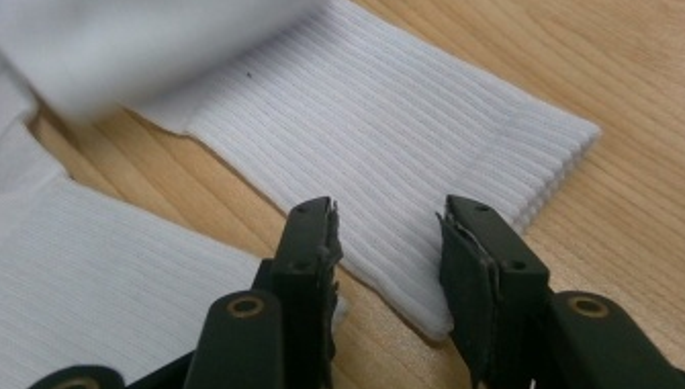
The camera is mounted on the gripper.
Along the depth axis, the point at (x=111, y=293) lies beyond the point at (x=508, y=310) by 5.5 cm.
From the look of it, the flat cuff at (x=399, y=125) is 13.4 cm from the camera.
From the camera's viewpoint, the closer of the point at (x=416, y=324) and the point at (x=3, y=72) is the point at (x=416, y=324).
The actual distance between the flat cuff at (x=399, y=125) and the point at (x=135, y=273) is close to 8.8 cm.
